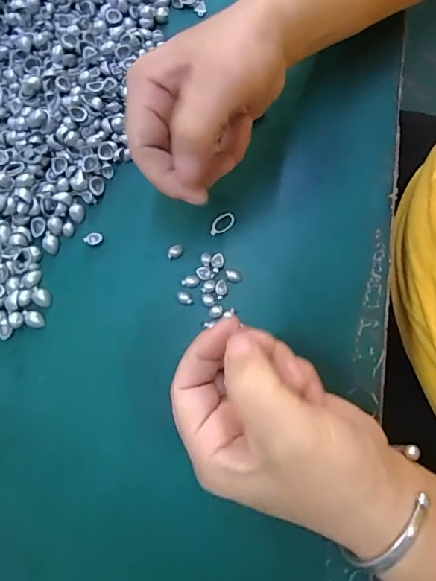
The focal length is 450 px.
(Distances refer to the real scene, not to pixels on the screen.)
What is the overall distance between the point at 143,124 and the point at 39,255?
0.126 meters

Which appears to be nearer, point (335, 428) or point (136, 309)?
point (335, 428)

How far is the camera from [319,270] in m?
0.280

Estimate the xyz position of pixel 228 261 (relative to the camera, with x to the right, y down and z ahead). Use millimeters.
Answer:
(7, -21, 283)

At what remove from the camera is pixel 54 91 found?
0.298m

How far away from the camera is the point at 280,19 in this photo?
205 millimetres

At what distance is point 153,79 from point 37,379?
19.1 cm

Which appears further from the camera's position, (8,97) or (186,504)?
(8,97)

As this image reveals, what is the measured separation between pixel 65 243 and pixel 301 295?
155 mm

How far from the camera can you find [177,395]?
0.706 ft

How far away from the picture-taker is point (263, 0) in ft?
0.673

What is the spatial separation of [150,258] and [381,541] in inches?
7.48

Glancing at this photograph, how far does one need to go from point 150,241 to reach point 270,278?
0.081 metres

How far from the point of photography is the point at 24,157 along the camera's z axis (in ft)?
0.974

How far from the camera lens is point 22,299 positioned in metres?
0.291

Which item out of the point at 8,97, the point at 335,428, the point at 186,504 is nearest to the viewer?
the point at 335,428

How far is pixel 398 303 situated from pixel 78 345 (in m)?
0.225

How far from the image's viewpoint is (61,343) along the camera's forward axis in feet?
0.952

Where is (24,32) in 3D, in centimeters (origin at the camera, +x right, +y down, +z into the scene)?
(-14.2, -19.2, 31.3)

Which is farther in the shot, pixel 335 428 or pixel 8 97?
pixel 8 97

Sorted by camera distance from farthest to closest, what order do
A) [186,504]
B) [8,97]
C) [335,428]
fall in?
[8,97], [186,504], [335,428]

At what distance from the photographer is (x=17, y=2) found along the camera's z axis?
0.306m

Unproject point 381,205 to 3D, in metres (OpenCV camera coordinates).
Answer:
(0.107, -0.057, 0.280)
